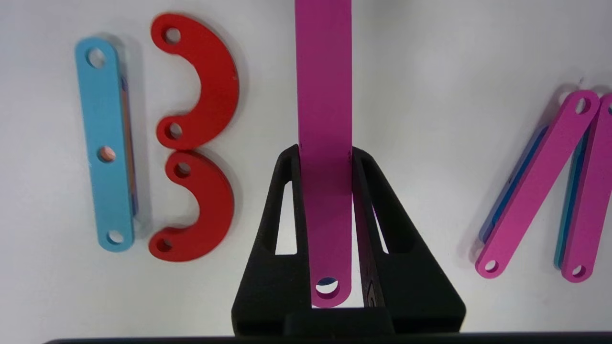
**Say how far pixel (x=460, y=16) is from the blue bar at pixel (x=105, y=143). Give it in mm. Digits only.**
210

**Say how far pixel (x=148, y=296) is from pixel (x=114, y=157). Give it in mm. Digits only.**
98

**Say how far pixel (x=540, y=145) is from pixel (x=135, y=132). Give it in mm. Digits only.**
242

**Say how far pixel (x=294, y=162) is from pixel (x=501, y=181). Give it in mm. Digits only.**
158

